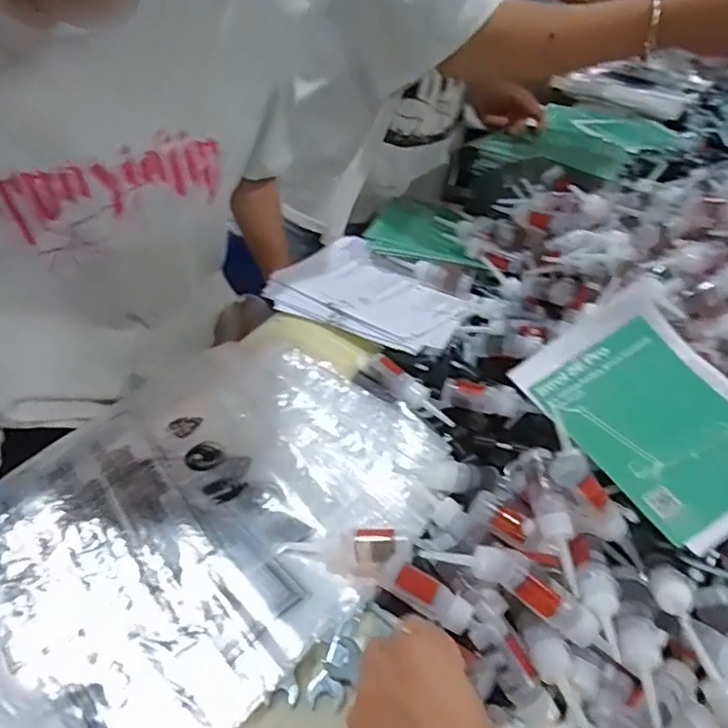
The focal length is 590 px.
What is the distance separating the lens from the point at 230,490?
0.508m

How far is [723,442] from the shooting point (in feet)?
1.545

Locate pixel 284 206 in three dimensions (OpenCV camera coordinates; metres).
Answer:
(-0.117, -0.232, 0.865)

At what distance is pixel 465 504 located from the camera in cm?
47.3

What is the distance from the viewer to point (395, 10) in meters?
0.618

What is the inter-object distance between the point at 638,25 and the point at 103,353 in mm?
671

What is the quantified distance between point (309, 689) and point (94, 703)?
5.59 inches

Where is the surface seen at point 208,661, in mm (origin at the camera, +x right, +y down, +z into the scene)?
(-109, 208, 410)

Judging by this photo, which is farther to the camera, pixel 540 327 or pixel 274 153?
pixel 274 153

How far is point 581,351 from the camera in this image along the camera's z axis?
54.1 centimetres

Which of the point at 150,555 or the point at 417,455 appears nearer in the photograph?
the point at 150,555

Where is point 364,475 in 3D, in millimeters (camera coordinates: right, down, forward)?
(0, 97, 509)

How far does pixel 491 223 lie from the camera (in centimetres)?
75.4

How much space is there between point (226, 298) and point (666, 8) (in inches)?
23.60

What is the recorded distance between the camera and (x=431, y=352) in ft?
2.122

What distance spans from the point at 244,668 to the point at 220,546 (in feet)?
0.306

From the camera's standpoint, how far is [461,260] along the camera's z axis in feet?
2.504

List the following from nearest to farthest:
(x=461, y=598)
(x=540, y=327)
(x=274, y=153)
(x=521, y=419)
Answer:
(x=461, y=598) < (x=521, y=419) < (x=540, y=327) < (x=274, y=153)

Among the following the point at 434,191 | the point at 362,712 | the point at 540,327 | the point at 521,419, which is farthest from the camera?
the point at 434,191

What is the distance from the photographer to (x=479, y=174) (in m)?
0.823

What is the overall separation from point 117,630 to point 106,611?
0.055 ft

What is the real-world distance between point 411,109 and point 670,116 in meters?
0.734

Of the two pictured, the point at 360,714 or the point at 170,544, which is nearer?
the point at 360,714
